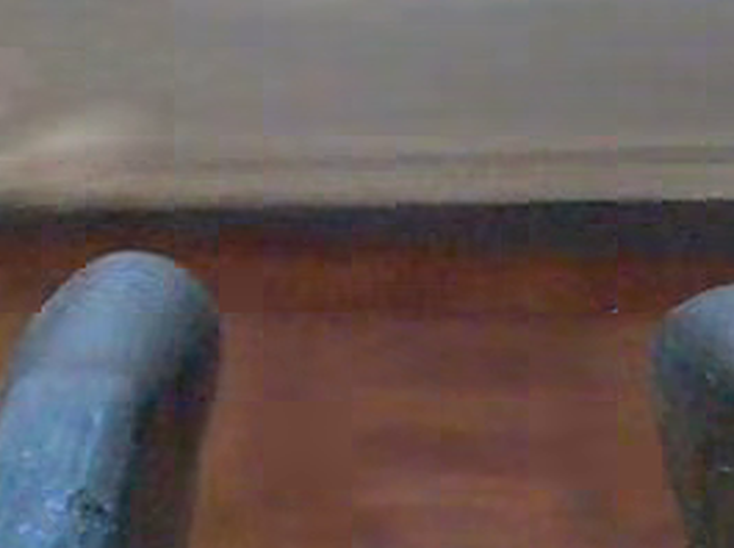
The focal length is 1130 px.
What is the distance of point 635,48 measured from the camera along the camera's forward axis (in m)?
0.364

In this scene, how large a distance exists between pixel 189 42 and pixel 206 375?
292 millimetres

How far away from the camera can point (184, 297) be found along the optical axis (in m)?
0.091

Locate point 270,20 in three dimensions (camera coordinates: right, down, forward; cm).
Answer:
(-3.1, -8.1, 35.7)

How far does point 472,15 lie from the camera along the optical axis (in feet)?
1.147

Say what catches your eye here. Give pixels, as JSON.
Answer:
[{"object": "reddish wooden floor", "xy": [408, 438]}]

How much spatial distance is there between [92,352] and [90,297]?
1.0 centimetres

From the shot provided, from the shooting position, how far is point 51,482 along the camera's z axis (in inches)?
2.50

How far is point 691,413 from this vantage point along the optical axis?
96 millimetres

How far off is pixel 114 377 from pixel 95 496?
0.47 inches

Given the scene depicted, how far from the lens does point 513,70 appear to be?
377mm

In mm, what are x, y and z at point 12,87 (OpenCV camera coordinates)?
(-129, -67, 403)

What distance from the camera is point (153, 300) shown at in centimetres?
8.8

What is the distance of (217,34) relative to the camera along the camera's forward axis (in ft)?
1.196
